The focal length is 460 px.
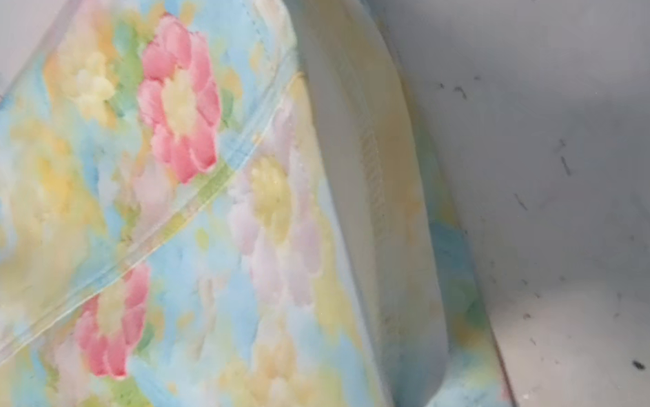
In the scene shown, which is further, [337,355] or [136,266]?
[136,266]

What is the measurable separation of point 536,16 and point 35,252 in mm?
245

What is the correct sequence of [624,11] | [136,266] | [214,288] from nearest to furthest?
[624,11]
[214,288]
[136,266]

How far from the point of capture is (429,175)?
0.134 metres

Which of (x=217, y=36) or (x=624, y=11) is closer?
(x=624, y=11)

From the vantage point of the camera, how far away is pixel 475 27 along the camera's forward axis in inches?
4.89

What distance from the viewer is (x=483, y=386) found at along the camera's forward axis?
12.7 centimetres

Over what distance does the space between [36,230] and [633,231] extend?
254 millimetres

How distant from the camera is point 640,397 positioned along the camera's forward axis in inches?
4.15

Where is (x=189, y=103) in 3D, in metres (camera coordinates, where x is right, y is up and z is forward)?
(-0.048, 0.035, 0.180)

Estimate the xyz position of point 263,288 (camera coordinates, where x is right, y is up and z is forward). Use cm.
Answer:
(-1.9, -2.7, 16.7)

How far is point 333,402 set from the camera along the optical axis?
15.3cm

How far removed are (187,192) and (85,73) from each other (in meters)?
0.072

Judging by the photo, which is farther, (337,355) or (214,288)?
(214,288)

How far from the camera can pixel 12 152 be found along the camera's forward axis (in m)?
0.249

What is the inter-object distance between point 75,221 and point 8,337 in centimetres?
8.3

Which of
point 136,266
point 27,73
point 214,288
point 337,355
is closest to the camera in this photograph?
point 337,355

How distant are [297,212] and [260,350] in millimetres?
49

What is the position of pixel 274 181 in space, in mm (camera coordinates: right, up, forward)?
(-15, 7, 158)

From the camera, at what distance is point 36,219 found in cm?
24.7

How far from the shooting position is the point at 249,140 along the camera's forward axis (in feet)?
0.535

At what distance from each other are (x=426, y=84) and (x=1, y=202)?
0.228m

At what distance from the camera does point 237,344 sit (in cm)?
17.6
